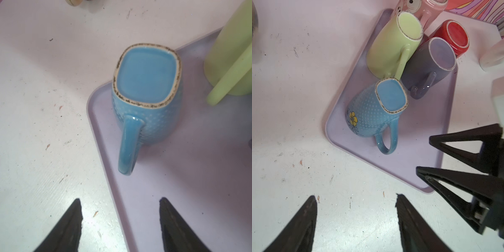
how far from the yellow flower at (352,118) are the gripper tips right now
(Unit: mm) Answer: About 162 mm
